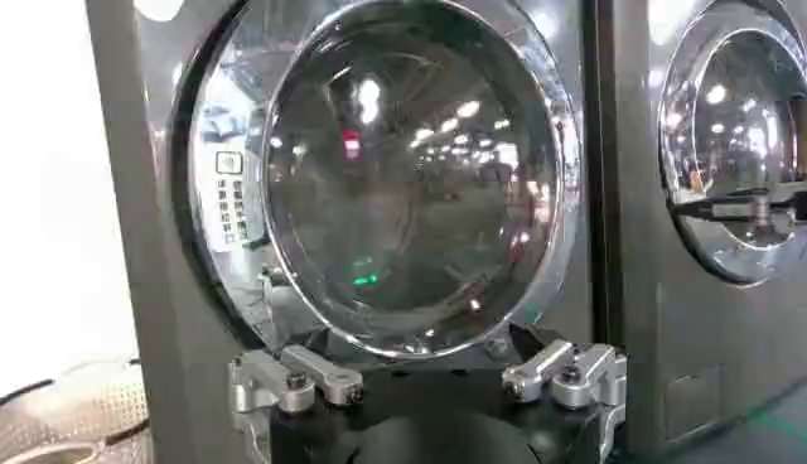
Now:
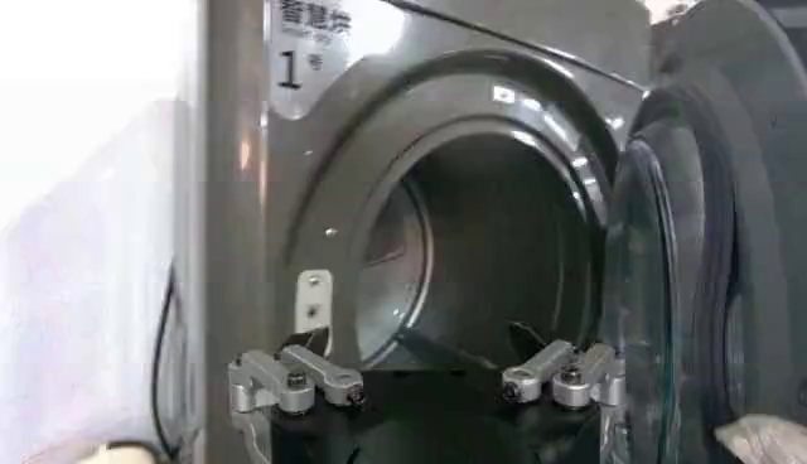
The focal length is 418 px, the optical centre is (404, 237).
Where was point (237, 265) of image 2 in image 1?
[131, 150]
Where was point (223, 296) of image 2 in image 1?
[124, 177]
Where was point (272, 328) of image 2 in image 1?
[169, 203]
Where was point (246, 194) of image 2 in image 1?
[130, 90]
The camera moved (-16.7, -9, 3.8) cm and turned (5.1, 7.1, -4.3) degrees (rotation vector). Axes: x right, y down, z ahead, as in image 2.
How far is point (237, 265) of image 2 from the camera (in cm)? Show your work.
Same point in image 1: (131, 150)
Lens distortion: small
Corrected for the turn = (131, 150) rotated by (-5.1, -7.1, 4.3) degrees = (63, 158)
Disparity in x = 63 − 237 = -174 px
Pixels from centre = 63 − 404 = -341 px
Depth = (focal length × move right − pixels from centre × move ahead) / disparity = (418 × (-16.7) − (-341) × 3.8) / (-174) = (-6980.6 − (-1295.8)) / (-174) = -5684.8 / (-174) = 32.7 cm
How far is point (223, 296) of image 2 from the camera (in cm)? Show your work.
Same point in image 1: (124, 177)
Lens distortion: small
Corrected for the turn = (124, 177) rotated by (-5.1, -7.1, 4.3) degrees = (50, 186)
Disparity in x = 50 − 223 = -173 px
Pixels from centre = 50 − 404 = -354 px
Depth = (focal length × move right − pixels from centre × move ahead) / disparity = (418 × (-16.7) − (-354) × 3.8) / (-173) = (-6980.6 − (-1345.2)) / (-173) = -5635.4 / (-173) = 32.6 cm
